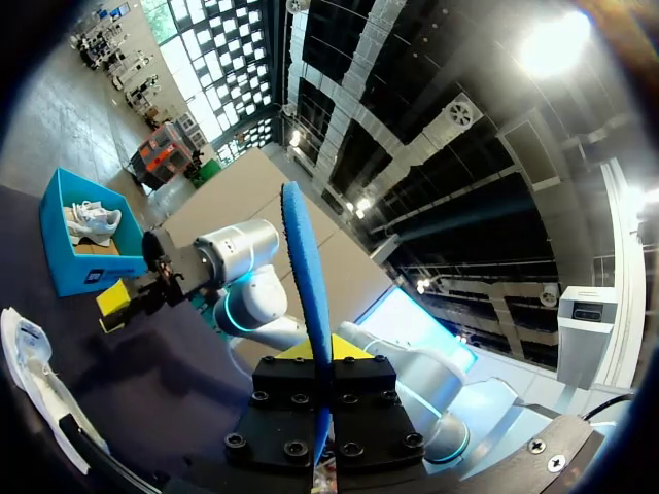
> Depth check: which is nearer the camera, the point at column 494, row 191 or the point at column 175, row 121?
the point at column 175, row 121
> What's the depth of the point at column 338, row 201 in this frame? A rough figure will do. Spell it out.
seven hundred ninety-three centimetres
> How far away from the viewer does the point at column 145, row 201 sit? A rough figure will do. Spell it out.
two hundred fifty-four centimetres
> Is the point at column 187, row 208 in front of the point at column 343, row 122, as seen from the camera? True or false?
true
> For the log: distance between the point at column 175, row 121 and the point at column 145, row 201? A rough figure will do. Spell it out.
one hundred forty-seven centimetres
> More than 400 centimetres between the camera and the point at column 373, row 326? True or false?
false
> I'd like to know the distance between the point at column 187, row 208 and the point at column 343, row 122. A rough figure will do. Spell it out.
four hundred fifty-eight centimetres
